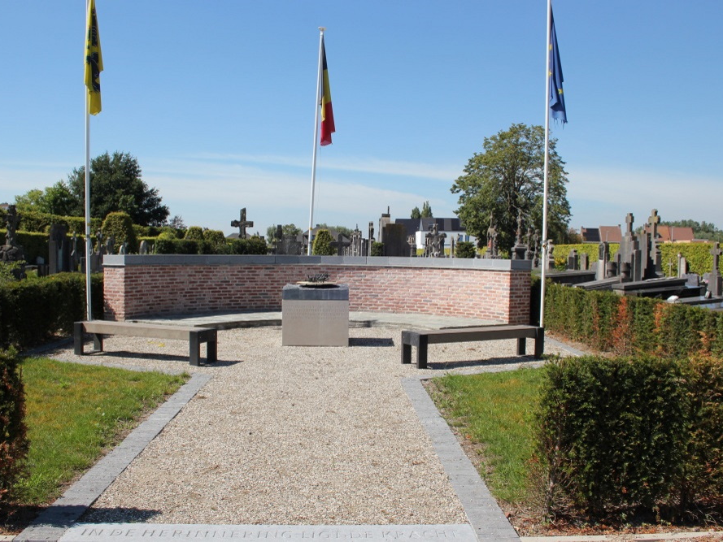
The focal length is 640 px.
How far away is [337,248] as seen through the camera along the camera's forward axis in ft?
88.3

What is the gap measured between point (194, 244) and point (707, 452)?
16312 millimetres

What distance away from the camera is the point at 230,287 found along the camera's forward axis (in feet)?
50.8

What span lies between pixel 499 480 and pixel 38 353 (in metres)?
7.85

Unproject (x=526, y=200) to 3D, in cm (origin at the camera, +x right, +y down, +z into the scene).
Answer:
(1323, -566, 5130)

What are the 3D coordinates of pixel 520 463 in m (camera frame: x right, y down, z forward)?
(1.25, 1.51, 5.03)

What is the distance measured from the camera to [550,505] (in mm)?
4086

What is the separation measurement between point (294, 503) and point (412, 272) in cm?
1154

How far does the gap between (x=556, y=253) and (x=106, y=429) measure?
4586cm

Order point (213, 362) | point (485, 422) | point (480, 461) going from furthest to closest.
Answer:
point (213, 362)
point (485, 422)
point (480, 461)

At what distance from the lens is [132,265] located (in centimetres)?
1361

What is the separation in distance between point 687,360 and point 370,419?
3.25 meters

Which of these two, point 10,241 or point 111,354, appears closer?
point 111,354

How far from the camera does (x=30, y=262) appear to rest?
1201 inches

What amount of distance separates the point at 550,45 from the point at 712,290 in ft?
29.7

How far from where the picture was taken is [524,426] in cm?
602

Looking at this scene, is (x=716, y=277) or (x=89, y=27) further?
(x=716, y=277)

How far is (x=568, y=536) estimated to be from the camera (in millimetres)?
3820

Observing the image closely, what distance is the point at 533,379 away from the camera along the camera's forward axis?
26.7 feet

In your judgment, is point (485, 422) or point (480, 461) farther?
point (485, 422)

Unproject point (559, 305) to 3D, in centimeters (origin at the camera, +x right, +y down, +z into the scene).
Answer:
(403, 71, 1299)

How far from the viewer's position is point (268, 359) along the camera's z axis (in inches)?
387

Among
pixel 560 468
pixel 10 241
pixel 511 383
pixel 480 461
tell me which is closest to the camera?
pixel 560 468
